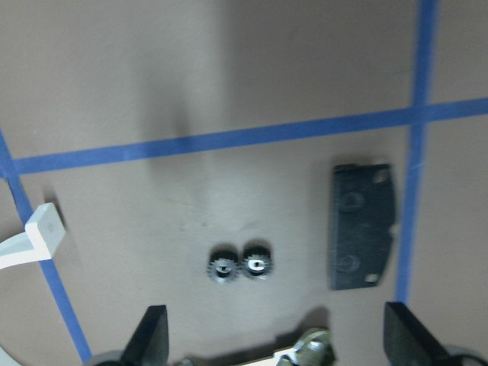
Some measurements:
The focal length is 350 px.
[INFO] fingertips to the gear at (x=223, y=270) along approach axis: 7.9 centimeters
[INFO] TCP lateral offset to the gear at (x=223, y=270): left by 2.9 centimeters
